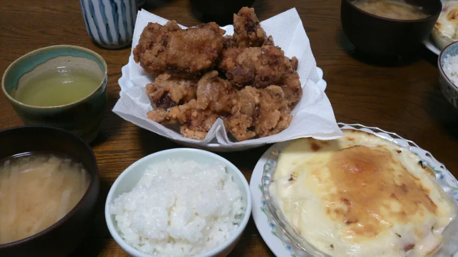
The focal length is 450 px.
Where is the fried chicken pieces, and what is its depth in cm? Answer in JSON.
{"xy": [225, 91], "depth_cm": 43.6}
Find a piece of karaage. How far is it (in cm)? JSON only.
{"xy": [178, 49], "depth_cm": 43.5}
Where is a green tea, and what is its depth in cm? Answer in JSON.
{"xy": [57, 87], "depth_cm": 43.8}
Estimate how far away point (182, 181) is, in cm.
36.6
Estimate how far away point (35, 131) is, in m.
0.365
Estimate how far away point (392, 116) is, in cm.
49.2
